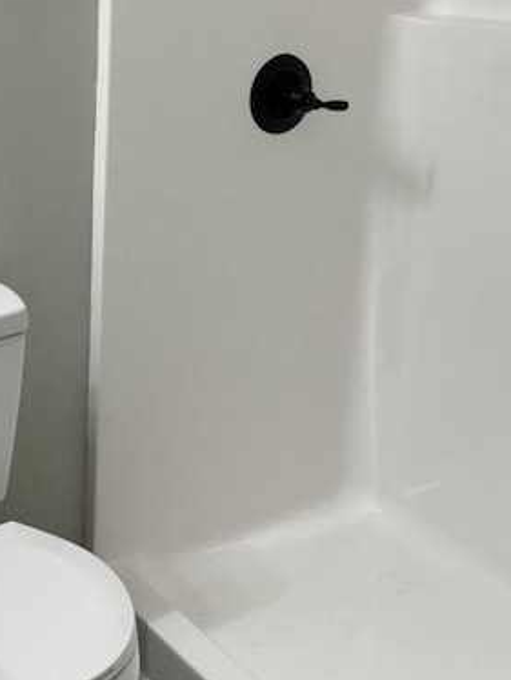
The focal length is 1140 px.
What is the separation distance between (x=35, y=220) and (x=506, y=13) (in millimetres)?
1002

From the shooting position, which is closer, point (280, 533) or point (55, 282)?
point (55, 282)

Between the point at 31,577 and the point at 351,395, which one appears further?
the point at 351,395

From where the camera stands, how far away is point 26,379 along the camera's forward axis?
78.6 inches

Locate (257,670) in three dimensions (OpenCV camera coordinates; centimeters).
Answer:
(0, 58, 210)

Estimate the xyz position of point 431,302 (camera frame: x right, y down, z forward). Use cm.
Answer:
(36, -8, 236)

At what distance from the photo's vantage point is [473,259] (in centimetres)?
226

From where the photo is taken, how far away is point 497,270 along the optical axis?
223 cm

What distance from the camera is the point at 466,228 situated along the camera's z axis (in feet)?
7.42

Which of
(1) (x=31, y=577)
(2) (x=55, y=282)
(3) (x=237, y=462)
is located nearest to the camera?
(1) (x=31, y=577)

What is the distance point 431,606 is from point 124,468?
66 centimetres

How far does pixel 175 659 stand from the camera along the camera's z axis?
1997 mm

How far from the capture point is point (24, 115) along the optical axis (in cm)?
184

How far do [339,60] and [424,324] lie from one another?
573mm

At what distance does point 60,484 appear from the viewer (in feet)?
6.94

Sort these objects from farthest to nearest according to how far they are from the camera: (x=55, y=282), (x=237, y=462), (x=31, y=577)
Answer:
(x=237, y=462), (x=55, y=282), (x=31, y=577)

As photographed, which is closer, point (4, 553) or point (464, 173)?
point (4, 553)

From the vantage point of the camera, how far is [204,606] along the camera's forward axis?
2.21 metres

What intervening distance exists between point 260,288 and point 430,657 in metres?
0.74

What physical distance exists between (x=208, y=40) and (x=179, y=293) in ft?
1.53

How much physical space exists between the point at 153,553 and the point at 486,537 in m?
0.66

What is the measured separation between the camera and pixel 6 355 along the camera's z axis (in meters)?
1.76

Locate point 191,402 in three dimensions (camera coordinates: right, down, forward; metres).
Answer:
(-0.12, 0.12, 2.21)
